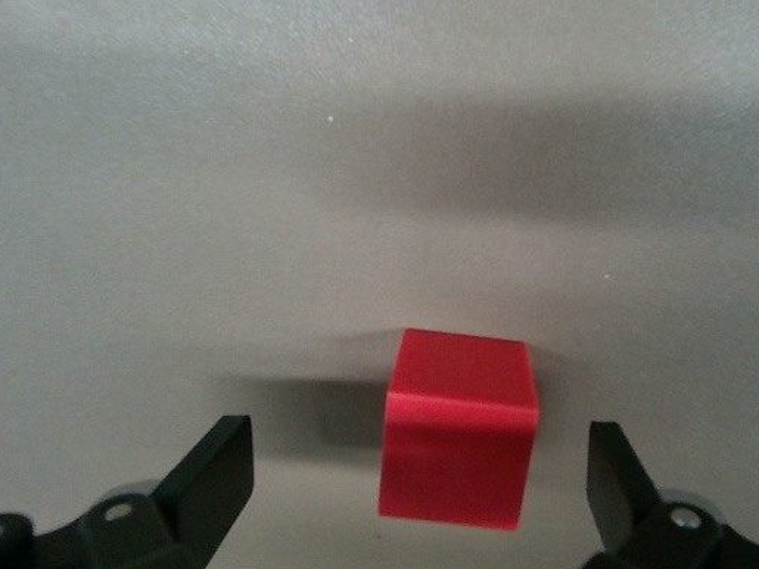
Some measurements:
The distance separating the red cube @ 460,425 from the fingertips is 4.5cm.
